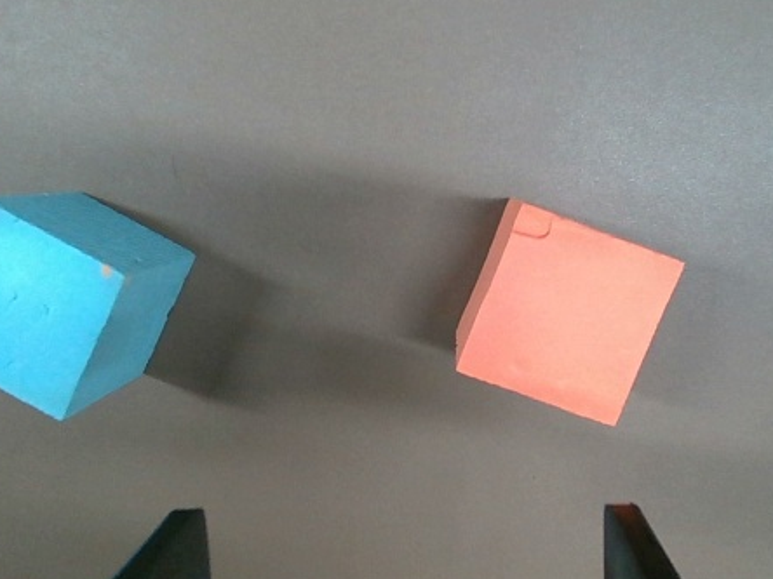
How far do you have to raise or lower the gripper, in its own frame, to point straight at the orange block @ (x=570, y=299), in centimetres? Move 4.2 centimetres up.
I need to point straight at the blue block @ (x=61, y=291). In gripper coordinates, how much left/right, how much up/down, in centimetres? You'd move 12.5 centimetres to the left and 4.3 centimetres up.
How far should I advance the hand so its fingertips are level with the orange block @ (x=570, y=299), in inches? 2.6 inches along the approach axis.
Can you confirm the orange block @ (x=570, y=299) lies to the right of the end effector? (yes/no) Yes
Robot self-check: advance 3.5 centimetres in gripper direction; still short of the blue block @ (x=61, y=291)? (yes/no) Yes
